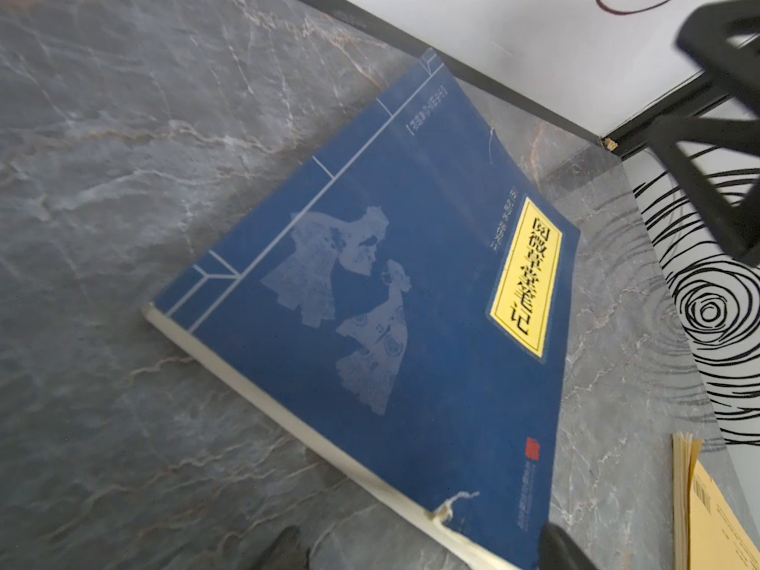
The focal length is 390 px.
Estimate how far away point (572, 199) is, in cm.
30.4
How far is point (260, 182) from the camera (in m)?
0.123
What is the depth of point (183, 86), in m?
0.115
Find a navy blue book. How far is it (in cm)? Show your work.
Pixel: (376, 307)
Endpoints: (287, 181), (552, 475)
Size in the image = sqrt((552 - 287)^2 + (475 - 181)^2) = 396 px
True size ≈ 14.2 cm
Depth = focal length * true size / size in the image = 390 * 14.2 / 396 = 14.0 cm
